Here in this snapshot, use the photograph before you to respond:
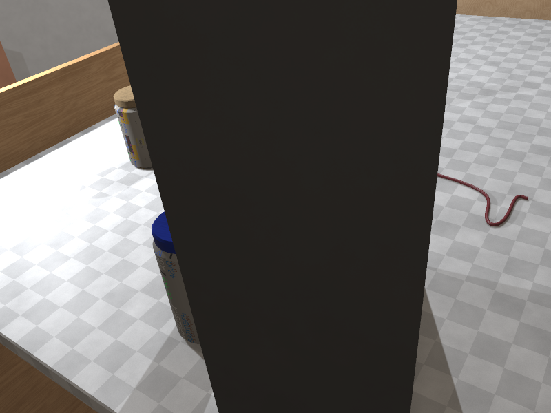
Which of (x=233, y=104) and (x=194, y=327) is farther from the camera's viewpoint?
(x=194, y=327)

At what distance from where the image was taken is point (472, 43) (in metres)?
1.249

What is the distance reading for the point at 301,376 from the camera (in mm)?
354

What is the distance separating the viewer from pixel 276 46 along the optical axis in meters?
0.218

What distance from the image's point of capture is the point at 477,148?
824mm

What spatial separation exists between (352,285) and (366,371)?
0.078 meters

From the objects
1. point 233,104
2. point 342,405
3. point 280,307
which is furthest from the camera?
point 342,405

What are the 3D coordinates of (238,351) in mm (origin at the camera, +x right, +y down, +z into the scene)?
(-27, 105, 357)

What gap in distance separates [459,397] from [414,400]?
0.041 metres

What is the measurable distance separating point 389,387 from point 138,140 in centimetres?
62.8

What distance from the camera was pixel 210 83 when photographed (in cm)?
23.8

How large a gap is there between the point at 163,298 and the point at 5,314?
0.194 metres

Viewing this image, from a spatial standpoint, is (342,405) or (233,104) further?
(342,405)

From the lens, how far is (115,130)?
1.012m

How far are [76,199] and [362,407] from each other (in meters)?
0.614

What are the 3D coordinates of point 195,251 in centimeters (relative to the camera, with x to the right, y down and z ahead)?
(-5.0, 2.8, 30.9)

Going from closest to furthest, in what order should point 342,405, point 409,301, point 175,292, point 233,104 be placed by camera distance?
1. point 233,104
2. point 409,301
3. point 342,405
4. point 175,292

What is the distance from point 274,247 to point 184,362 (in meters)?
0.286

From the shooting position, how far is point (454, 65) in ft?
3.730

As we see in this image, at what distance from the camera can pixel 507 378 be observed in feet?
1.540

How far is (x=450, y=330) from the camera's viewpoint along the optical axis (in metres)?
0.522

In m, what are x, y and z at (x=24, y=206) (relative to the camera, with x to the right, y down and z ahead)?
(-0.407, 0.001, 0.801)

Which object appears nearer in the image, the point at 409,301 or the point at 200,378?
the point at 409,301
